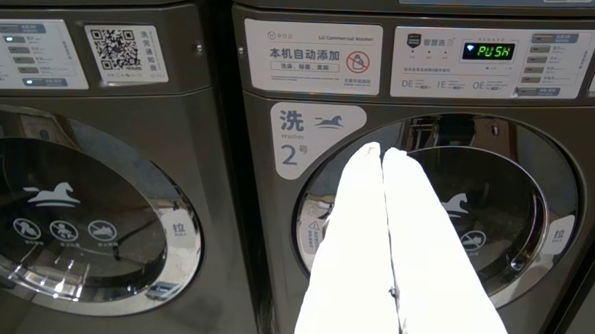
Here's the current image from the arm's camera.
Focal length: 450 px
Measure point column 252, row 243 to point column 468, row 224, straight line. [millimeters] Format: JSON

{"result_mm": 459}

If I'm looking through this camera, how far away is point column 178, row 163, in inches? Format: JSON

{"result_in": 31.8}

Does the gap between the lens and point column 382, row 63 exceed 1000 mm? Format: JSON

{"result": false}

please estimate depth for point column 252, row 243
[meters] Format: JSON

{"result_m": 1.007}

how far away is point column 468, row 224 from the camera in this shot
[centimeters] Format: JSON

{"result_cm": 83.2}

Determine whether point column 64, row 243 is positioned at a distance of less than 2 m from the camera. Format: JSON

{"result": true}

